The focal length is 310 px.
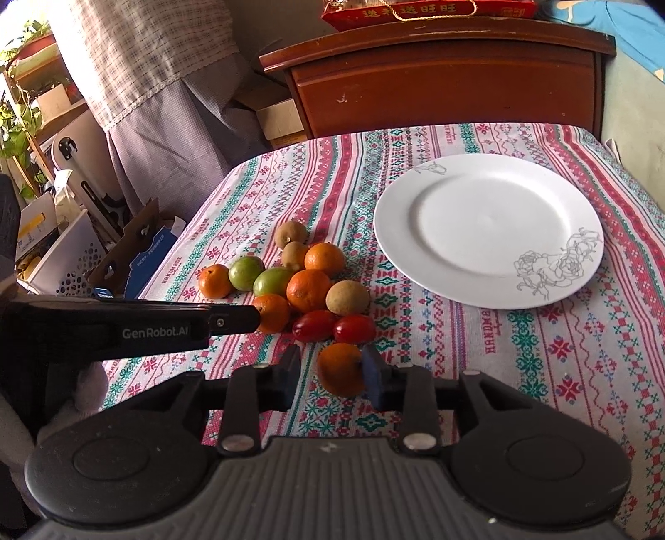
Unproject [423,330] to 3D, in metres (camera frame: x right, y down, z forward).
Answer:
(0.062, 0.034, 0.193)

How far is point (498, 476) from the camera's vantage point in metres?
0.042

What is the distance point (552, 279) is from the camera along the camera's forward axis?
172mm

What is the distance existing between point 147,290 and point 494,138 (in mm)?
469

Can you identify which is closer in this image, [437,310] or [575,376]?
[575,376]

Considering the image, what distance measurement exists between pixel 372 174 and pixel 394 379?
298 millimetres

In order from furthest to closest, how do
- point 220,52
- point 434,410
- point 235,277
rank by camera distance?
1. point 220,52
2. point 235,277
3. point 434,410

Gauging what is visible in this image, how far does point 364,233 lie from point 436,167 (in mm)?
115

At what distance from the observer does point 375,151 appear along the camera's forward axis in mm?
383

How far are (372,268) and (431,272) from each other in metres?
0.052

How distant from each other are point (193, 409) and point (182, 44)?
64.6cm

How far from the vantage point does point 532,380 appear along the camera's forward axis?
0.476ft

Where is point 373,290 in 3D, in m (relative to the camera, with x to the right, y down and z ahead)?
(0.034, 0.008, 0.228)

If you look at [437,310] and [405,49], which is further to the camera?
[405,49]

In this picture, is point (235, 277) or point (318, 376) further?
point (235, 277)

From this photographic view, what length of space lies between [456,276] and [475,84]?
0.961 ft

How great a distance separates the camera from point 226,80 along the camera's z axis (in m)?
0.521

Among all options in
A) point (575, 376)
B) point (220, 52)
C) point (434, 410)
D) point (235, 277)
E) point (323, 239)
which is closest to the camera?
point (434, 410)

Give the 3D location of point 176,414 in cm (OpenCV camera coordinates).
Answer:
(-3.6, 3.2, 6.3)

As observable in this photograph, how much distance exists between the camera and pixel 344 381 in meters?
0.166

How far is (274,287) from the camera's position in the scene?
238 millimetres

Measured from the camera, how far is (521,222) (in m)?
0.225

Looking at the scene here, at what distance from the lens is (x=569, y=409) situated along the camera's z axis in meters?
0.123
